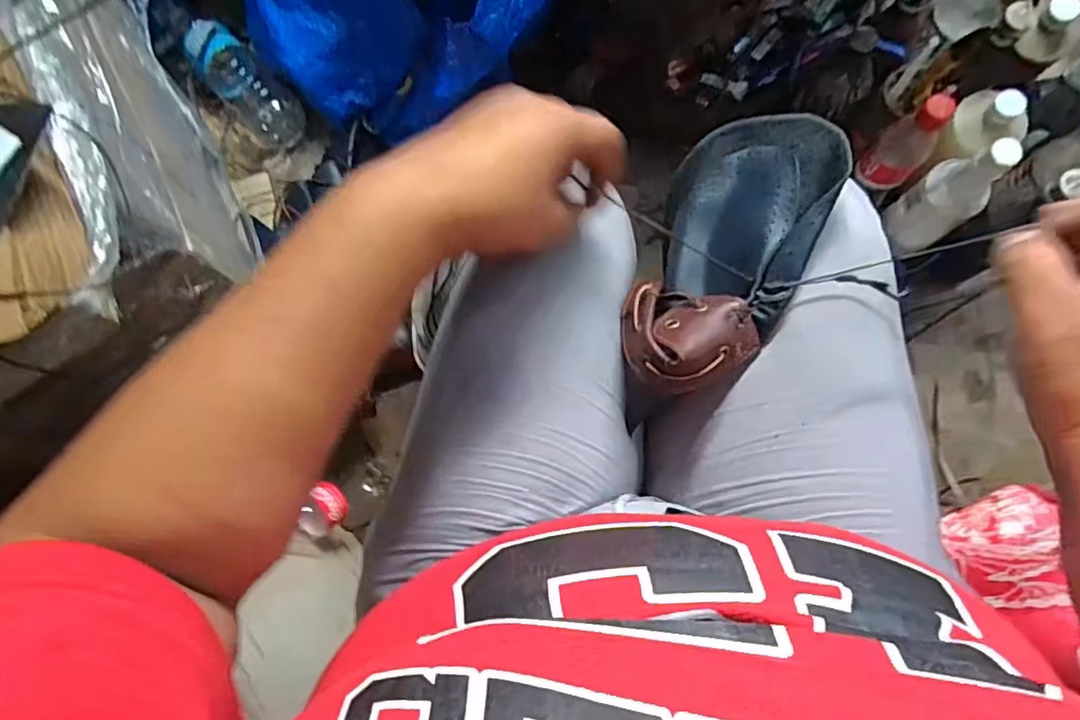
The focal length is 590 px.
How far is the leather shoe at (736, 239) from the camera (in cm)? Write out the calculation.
Edge pixels: (758, 115), (649, 337)
True span across the view: about 14.2 cm
Apparent span = sqrt((758 - 649)^2 + (337 - 115)^2) = 247 px
Depth = focal length * true span / apparent span = 590 * 14.2 / 247 = 33.9 cm
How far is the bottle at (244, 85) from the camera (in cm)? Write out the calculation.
Edge pixels: (187, 28), (301, 141)
True span across the view: about 22.9 cm
Apparent span = sqrt((301 - 187)^2 + (141 - 28)^2) = 161 px
Depth = focal length * true span / apparent span = 590 * 22.9 / 161 = 83.9 cm
